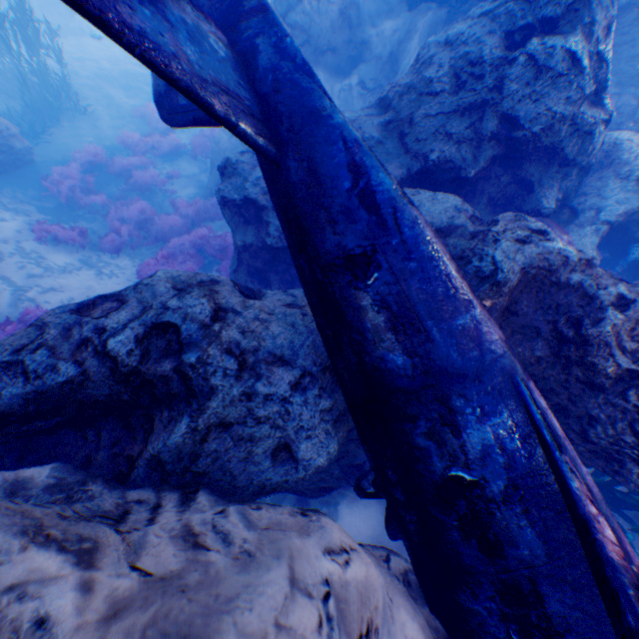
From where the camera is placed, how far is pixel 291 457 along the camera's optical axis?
2990 mm

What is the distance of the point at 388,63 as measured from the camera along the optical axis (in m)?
9.98

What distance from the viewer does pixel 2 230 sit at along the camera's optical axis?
878 cm

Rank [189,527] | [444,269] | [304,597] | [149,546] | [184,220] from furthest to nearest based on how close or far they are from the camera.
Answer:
[184,220]
[444,269]
[189,527]
[149,546]
[304,597]

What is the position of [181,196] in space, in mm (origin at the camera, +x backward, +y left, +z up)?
(-12414, 5373, 4791)

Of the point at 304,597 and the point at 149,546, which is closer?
the point at 304,597

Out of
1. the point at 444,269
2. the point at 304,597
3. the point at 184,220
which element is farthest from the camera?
the point at 184,220

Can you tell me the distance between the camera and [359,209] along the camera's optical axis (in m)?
2.75

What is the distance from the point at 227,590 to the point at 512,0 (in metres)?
7.56

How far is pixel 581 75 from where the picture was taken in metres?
4.26

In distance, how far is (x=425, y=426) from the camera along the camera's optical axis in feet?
7.96

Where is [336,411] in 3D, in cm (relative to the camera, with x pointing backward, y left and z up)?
(-317, -17, -92)

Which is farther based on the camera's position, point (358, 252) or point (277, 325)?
point (277, 325)

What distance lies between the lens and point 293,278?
250 inches

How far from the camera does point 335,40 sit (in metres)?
10.1

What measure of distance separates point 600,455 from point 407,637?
8.39 ft

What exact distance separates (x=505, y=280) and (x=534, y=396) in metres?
1.22

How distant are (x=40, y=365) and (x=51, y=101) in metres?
16.8

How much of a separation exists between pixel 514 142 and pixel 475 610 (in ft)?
18.1

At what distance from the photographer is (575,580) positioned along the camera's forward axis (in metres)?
2.11

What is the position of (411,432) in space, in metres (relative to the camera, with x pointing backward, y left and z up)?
(-2.49, -0.72, -0.88)

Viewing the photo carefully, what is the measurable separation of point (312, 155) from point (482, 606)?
3.86 m
